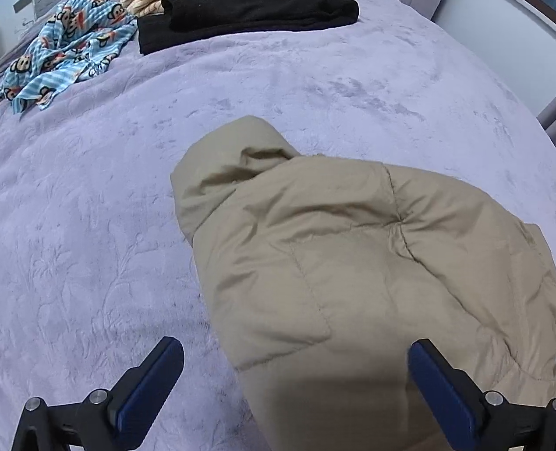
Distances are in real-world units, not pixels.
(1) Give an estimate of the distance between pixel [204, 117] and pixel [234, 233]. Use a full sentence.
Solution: In the real scene, pixel [204, 117] and pixel [234, 233] are separated by 0.214 m, point to point.
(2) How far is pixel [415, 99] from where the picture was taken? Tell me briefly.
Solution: Pixel [415, 99] is at a depth of 0.352 m.
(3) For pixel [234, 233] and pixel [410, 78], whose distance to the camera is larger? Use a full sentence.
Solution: Checking pixel [234, 233] against pixel [410, 78], the farther from the camera turns out to be pixel [410, 78].
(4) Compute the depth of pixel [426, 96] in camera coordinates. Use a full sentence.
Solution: Seen from the camera, pixel [426, 96] lies at a depth of 0.362 m.
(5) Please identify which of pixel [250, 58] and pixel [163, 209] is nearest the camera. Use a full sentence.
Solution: Comparing how far pixel [250, 58] and pixel [163, 209] are from the camera, the nearer is pixel [163, 209].
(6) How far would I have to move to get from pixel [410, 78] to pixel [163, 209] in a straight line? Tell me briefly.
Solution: The distance from pixel [410, 78] to pixel [163, 209] is 0.442 m.
